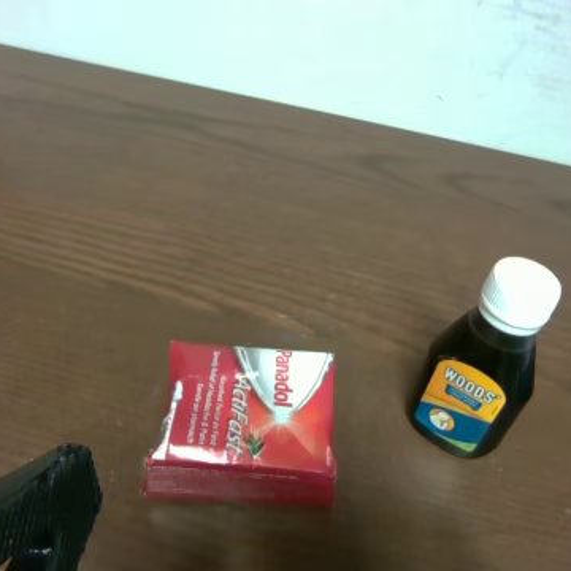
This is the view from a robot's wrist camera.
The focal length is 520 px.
Moving the white cap at <521, 294> which way, right or left, would make it less off-centre in the picture?
[A] right
[B] left
B
If I slice the image with a vertical cut through the gripper, which piece, right or left, would contain the white cap at <521, 294>?
[A] left
[B] right
B
For a narrow frame that holds only half the photo, right or left, which half should go in so the small dark brown bottle at <471, 397> is included?
[A] left
[B] right
B
